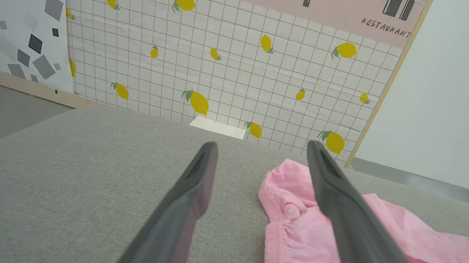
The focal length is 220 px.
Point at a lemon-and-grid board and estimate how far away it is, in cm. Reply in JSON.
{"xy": [185, 53], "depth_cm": 85.6}
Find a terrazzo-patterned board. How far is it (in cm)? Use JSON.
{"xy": [12, 2], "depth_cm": 84.9}
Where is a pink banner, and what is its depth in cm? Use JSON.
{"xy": [369, 5], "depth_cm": 71.9}
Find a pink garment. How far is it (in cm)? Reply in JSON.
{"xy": [451, 257], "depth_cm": 21.7}
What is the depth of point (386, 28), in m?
0.740
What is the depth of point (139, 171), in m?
0.289
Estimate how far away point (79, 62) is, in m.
0.933
